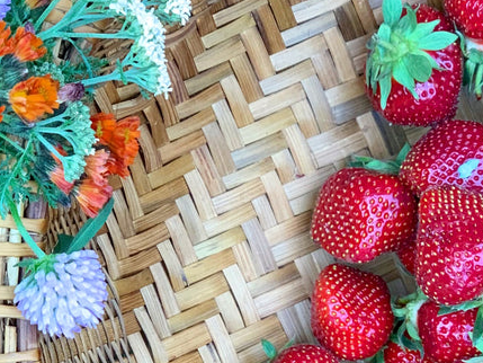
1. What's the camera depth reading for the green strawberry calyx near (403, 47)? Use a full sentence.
Seen from the camera, the green strawberry calyx near (403, 47) lies at a depth of 46.3 centimetres.
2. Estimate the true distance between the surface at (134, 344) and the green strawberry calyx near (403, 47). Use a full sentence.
Measured in 3D, the distance from the surface at (134, 344) to the green strawberry calyx near (403, 47) is 11.6 centimetres.
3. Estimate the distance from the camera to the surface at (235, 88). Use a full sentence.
The range from the camera to the surface at (235, 88) is 48.3 centimetres.
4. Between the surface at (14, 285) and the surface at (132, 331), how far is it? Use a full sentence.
Between the surface at (132, 331) and the surface at (14, 285), the distance is 4.9 centimetres.
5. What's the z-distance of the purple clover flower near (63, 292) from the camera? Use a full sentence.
The distance from the camera to the purple clover flower near (63, 292) is 42.6 centimetres.
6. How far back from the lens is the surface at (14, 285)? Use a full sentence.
The surface at (14, 285) sits 44.4 centimetres from the camera.
